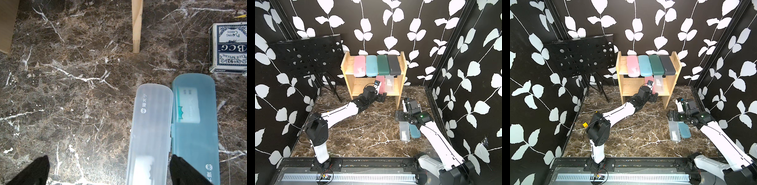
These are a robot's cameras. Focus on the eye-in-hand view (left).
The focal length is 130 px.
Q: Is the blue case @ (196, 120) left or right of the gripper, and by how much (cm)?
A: right by 17.0 centimetres
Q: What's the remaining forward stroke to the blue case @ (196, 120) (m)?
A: 0.133 metres
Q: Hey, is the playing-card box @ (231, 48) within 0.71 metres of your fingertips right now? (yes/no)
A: yes
